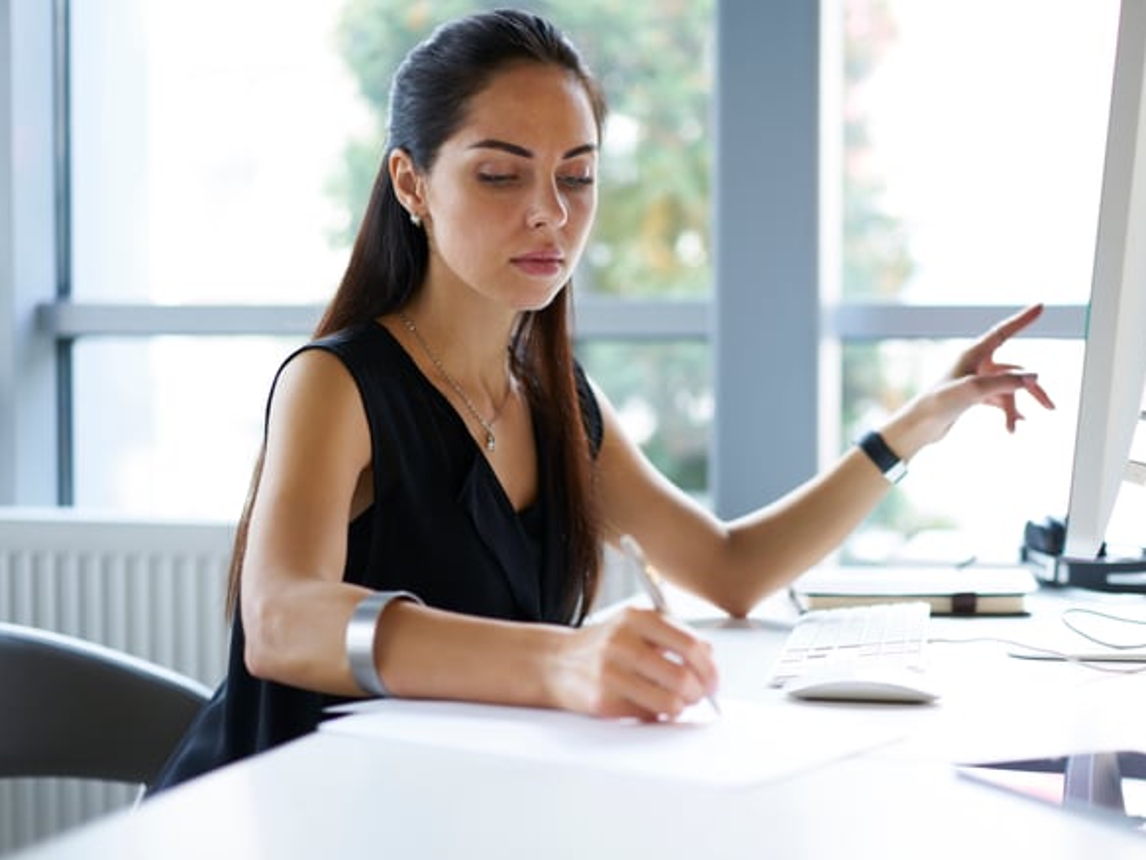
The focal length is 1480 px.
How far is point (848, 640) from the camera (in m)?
1.513
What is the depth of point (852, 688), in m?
1.278
